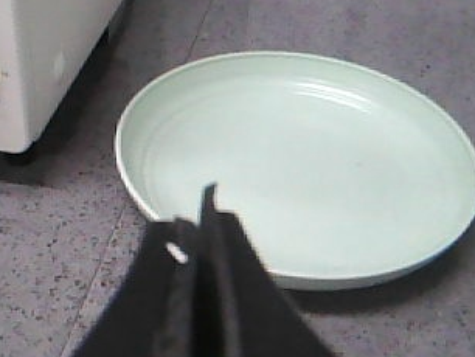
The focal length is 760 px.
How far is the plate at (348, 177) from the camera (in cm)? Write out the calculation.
Actual size ≈ 19.2 cm
Edges: (147, 85), (454, 242)
Size in pixels = √((454 − 147)² + (242 − 85)²) = 345 px
Distance from the camera = focal length × actual size / size in pixels = 760 × 19.2 / 345 = 42.3 cm
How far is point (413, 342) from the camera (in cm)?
34.1
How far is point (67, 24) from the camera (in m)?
0.430
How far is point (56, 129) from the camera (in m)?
0.466
